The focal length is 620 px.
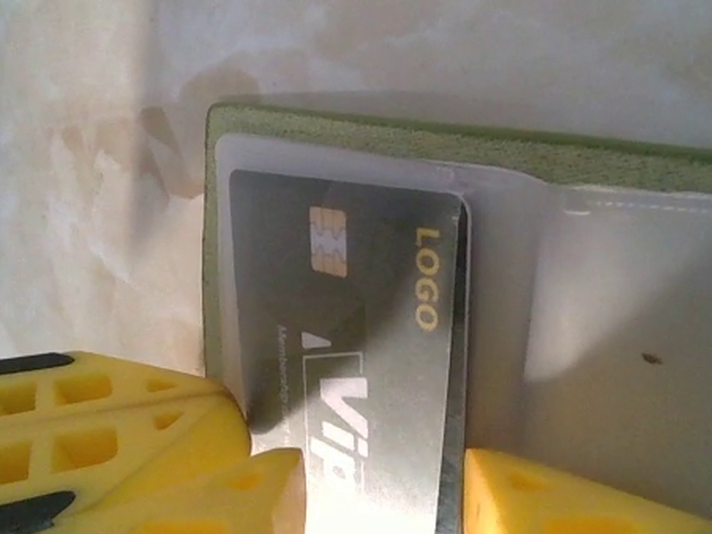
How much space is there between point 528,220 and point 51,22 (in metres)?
0.138

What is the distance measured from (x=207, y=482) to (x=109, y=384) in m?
0.056

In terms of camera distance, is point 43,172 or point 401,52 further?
point 43,172

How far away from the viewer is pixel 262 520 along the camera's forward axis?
7.0 cm

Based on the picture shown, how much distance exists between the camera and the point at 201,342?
144 millimetres

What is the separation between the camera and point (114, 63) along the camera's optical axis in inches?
5.74

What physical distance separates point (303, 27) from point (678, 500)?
0.095 m

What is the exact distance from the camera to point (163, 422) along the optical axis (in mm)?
117

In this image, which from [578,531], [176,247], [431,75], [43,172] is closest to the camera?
[578,531]

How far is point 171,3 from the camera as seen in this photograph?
0.130m

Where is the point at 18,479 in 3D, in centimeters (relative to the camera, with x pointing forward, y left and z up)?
(10.5, 5.6, -3.5)

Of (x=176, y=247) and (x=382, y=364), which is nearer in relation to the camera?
(x=382, y=364)

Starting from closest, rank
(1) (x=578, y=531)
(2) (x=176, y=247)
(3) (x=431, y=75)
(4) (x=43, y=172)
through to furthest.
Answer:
(1) (x=578, y=531) → (3) (x=431, y=75) → (2) (x=176, y=247) → (4) (x=43, y=172)

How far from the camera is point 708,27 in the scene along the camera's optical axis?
0.234 ft

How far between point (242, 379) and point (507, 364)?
2.28 inches

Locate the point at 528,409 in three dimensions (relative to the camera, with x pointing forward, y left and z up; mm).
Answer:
(91, -25, -21)

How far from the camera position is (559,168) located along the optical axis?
8.3cm

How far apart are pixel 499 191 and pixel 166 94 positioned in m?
0.084

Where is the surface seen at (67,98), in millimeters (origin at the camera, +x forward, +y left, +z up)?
(161, 75, 44)

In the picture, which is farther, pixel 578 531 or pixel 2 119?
pixel 2 119

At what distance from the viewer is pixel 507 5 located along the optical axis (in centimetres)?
8.6

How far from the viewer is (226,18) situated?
4.75 inches

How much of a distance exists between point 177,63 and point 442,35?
0.065m
